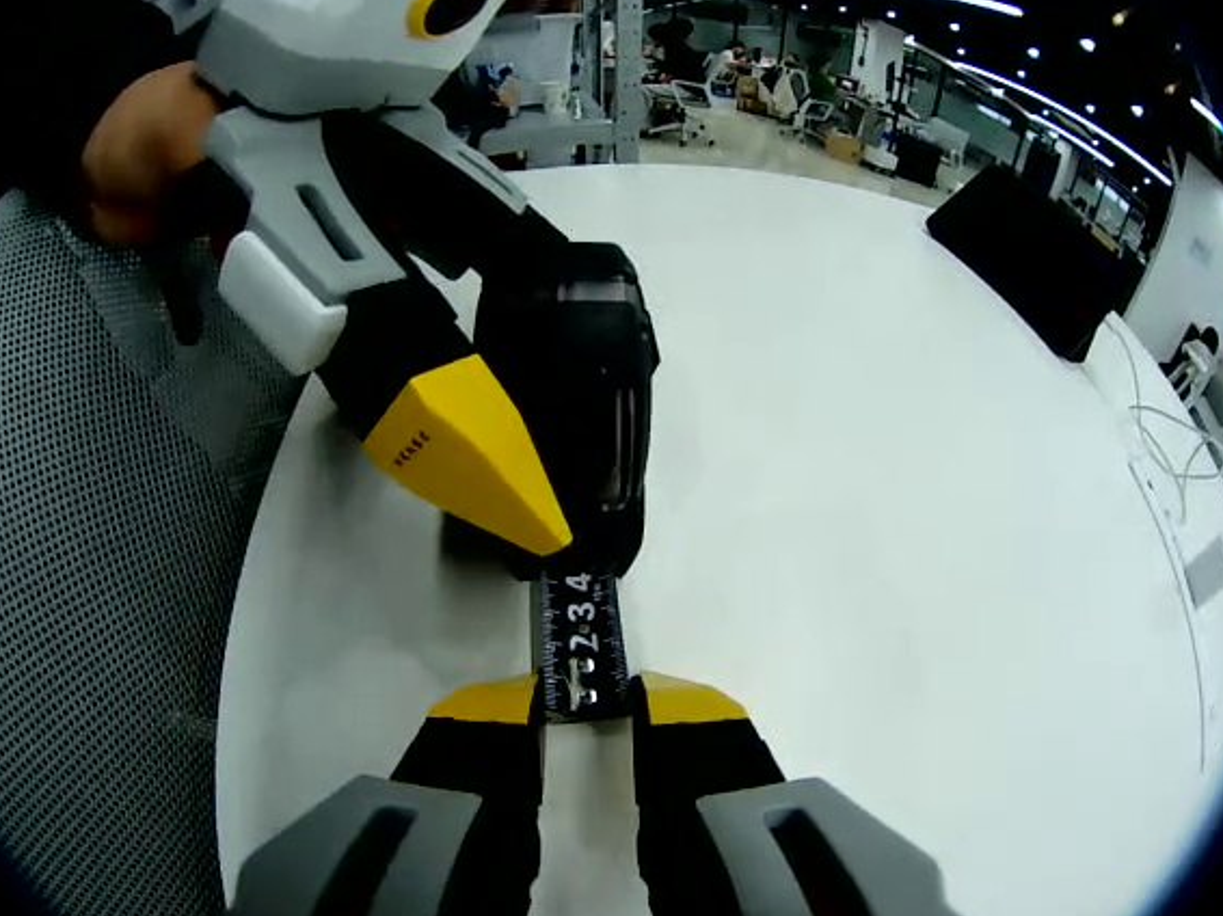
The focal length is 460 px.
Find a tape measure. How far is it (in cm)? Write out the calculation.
Position in the image: (580, 642)
Edges: (533, 648), (622, 644)
Apparent span = √((622 - 533)² + (648 - 644)²) = 89 px
Actual span ≈ 2.3 cm
Depth = focal length × actual span / apparent span = 460 × 2.3 / 89 = 11.9 cm
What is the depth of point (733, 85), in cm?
377.2
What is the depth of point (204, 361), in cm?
16.5
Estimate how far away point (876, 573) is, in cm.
13.9
